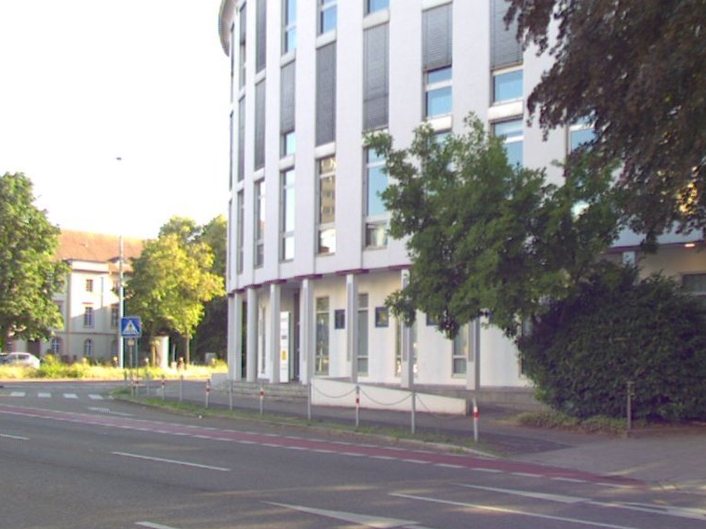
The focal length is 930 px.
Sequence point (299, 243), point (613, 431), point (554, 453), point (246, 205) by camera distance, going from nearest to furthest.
point (554, 453) < point (613, 431) < point (299, 243) < point (246, 205)

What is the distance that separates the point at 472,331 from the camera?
25927mm

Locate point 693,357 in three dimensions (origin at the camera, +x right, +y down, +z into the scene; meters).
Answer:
(6.73, 1.78, 18.01)

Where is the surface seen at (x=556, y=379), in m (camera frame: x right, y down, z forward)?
(4.31, 2.36, 19.30)

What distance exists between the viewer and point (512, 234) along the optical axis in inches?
728

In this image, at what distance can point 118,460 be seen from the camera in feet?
41.8

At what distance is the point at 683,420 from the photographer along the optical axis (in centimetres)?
1835

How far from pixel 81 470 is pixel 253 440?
582 centimetres

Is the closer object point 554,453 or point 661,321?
point 554,453

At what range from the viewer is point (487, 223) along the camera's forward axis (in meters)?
17.8

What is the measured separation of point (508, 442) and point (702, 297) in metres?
5.53

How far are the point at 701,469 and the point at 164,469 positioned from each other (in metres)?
7.47

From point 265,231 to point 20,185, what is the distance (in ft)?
154

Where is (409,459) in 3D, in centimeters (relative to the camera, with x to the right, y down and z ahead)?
(85, 283, 1367)

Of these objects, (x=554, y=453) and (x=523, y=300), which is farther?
(x=523, y=300)

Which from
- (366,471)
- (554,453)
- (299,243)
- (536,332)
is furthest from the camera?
(299,243)

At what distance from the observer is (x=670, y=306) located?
59.9ft

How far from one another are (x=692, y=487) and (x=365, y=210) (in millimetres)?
19082

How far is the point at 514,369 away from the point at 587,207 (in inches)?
298

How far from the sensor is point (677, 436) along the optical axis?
1656 cm

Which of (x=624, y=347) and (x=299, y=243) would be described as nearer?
(x=624, y=347)

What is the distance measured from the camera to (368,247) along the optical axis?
2892cm

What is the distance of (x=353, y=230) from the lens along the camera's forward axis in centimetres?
2929
